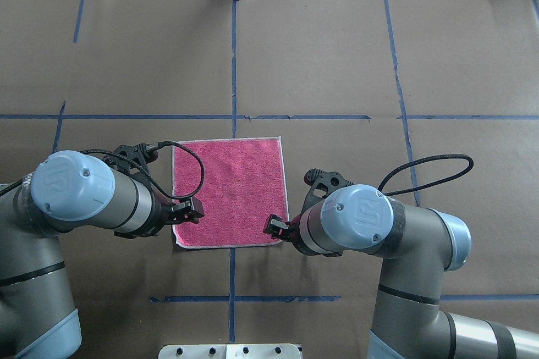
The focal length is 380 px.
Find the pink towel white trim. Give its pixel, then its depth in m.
(243, 184), 0.837 m
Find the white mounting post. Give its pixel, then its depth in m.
(229, 352), 0.688 m
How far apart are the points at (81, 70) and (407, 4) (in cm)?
85.7
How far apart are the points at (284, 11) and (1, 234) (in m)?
0.841
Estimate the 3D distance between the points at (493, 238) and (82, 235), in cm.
85.5
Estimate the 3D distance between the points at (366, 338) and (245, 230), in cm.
30.8
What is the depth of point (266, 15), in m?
1.004
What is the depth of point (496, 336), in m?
0.466
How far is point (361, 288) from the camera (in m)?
0.766
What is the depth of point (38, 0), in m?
1.019
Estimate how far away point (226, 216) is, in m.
0.812
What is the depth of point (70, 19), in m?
0.989
